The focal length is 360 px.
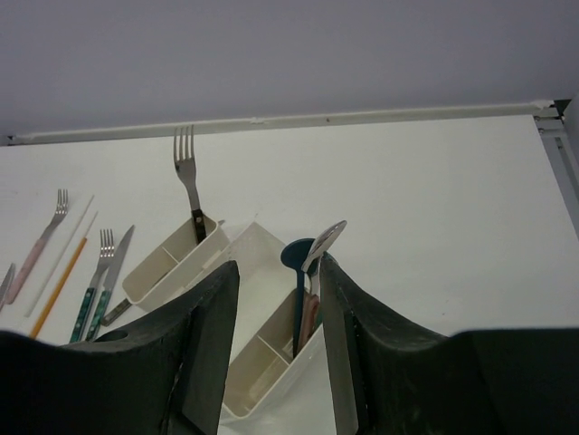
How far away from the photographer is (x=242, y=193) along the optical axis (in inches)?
23.96

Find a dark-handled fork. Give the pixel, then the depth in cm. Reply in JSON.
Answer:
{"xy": [187, 172], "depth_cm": 40.5}

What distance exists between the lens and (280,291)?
49.5 centimetres

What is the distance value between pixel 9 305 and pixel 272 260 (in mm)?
438

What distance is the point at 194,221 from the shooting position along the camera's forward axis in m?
0.425

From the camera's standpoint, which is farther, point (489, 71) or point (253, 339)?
point (489, 71)

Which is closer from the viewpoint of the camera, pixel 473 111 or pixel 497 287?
pixel 497 287

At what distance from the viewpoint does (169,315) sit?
87 millimetres

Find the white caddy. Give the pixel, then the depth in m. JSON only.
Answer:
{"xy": [271, 391], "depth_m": 0.310}

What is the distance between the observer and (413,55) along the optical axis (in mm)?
569

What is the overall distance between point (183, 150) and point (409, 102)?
440mm

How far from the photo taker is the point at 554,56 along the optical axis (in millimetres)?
545

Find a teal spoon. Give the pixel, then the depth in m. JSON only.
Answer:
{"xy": [297, 258], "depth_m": 0.312}

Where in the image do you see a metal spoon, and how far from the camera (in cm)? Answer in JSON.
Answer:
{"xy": [327, 236], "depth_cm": 26.9}

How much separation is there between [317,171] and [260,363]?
1.131ft

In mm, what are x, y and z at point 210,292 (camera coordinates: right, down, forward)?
(-24, 21, 104)

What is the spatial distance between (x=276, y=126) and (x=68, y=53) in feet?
1.287

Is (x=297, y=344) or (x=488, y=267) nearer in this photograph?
(x=297, y=344)

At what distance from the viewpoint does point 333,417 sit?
408mm

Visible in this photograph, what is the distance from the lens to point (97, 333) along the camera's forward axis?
1.691 ft

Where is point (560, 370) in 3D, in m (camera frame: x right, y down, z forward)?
(0.024, 0.013, 0.031)
